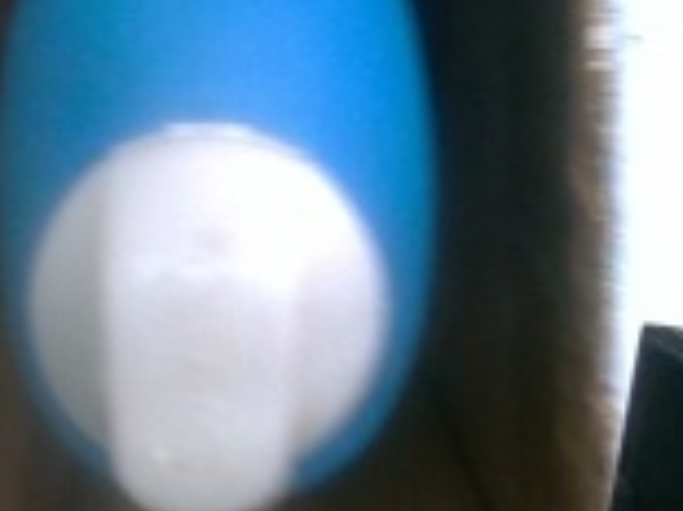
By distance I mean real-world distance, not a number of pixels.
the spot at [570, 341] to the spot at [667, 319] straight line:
18.1 cm.
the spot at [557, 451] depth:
13.6 cm.
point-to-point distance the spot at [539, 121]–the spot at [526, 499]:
5.7 cm.
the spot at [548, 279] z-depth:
13.0 cm.
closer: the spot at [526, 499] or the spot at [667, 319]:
The spot at [526, 499].
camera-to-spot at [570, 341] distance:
12.8 cm.
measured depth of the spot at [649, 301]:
29.6 cm.
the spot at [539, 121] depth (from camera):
12.6 cm.
